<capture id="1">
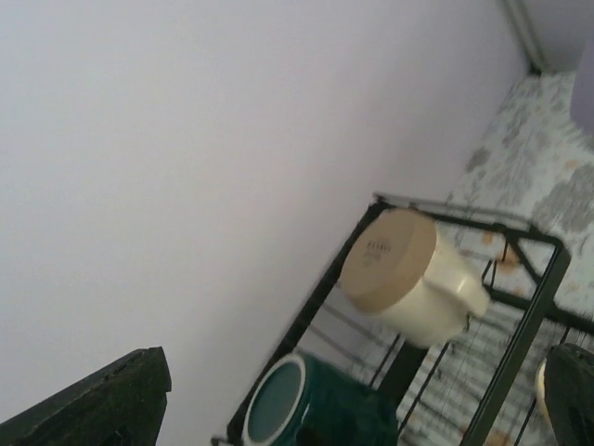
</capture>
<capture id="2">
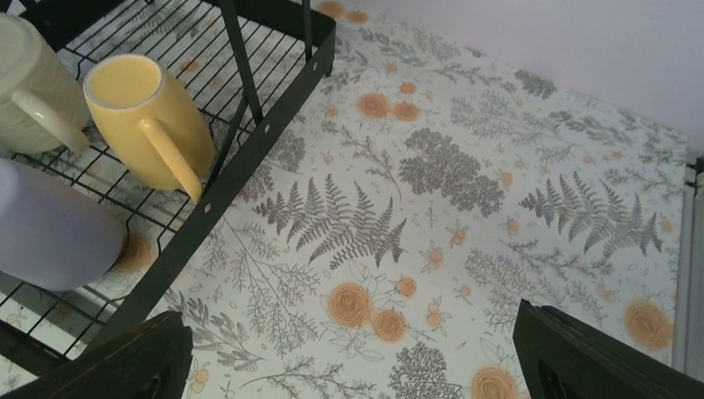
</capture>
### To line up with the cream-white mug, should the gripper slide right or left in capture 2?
Left

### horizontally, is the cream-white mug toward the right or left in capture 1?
Right

